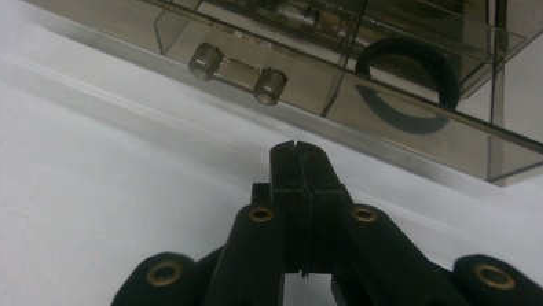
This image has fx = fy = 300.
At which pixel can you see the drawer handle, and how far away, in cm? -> 238,72, 10.8 cm
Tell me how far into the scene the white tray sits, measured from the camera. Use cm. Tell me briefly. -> I can't find the white tray in this picture.
